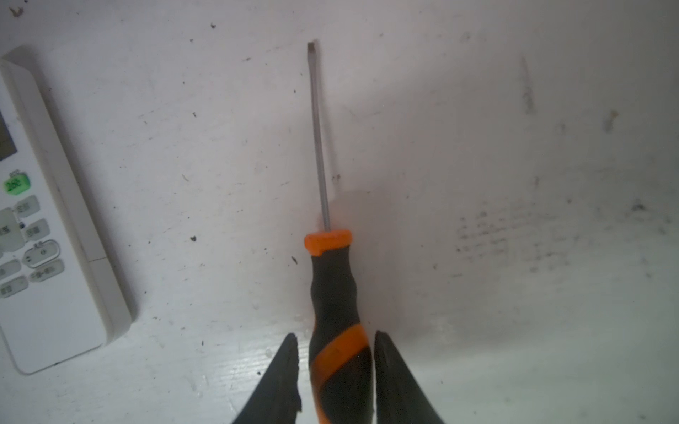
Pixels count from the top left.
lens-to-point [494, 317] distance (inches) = 4.1
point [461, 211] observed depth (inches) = 4.0
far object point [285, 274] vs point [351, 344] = point [285, 274]
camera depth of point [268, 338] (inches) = 4.5
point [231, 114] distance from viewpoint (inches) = 4.2
